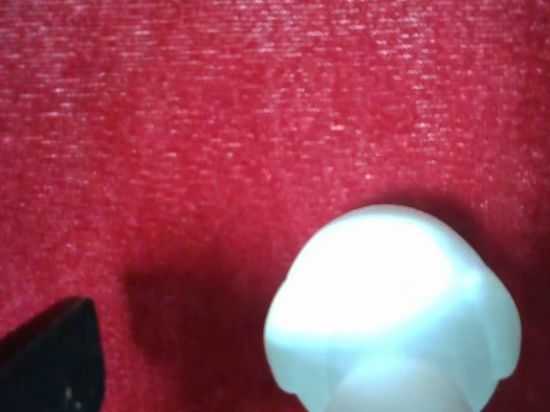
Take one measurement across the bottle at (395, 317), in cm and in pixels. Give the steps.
Real size ~ 4.5 cm
Endpoints: (267, 317), (519, 317)
Size in pixels = 519 - 267 = 252 px
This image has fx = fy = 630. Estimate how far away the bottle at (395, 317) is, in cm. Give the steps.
Depth = focal length * real size / size in pixels = 630 * 4.5 / 252 = 11.2 cm
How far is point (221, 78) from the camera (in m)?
0.119
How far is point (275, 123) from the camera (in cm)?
12.2
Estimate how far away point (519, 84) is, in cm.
11.7
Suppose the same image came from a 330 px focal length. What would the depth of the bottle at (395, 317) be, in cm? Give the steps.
Depth = focal length * real size / size in pixels = 330 * 4.5 / 252 = 5.9 cm
